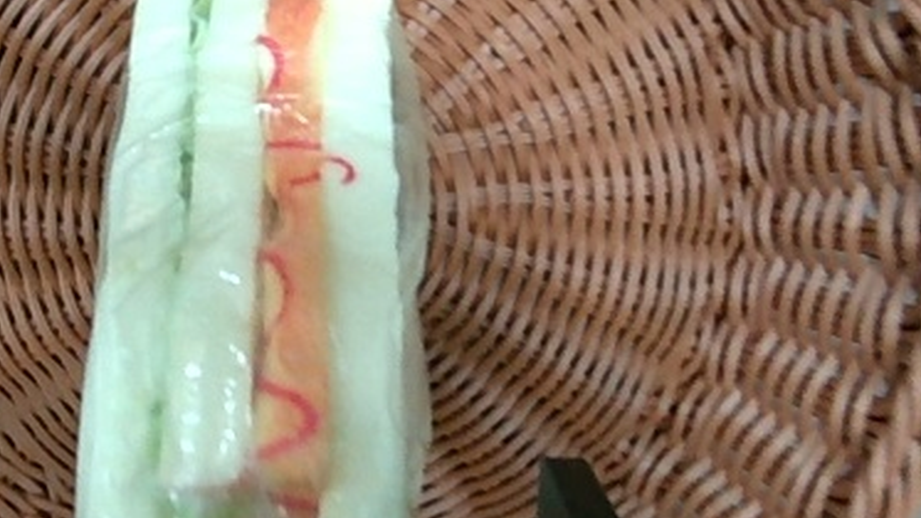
Q1. The sandwich located at x=255, y=279: how do the jaws need to move on all three axes to get there? [m]
A1. The sandwich located at x=255, y=279 is 0.000 m to the left, 0.037 m up and 0.011 m back.

